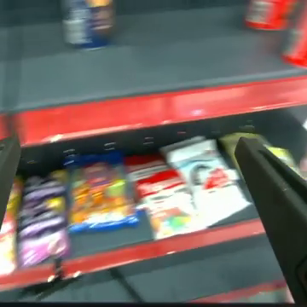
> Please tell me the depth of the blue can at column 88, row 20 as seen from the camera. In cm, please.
41.9 centimetres.
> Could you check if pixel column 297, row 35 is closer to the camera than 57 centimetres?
Yes.
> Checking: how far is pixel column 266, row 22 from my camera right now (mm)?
539 millimetres.
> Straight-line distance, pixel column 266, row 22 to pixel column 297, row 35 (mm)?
125 millimetres.
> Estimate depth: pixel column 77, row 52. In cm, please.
44.4 centimetres.
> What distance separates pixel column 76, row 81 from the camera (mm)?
374 millimetres.
